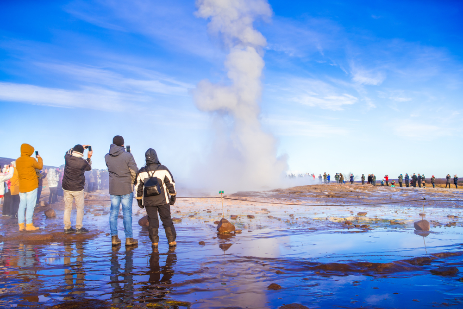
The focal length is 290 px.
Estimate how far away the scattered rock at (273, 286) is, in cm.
371.7
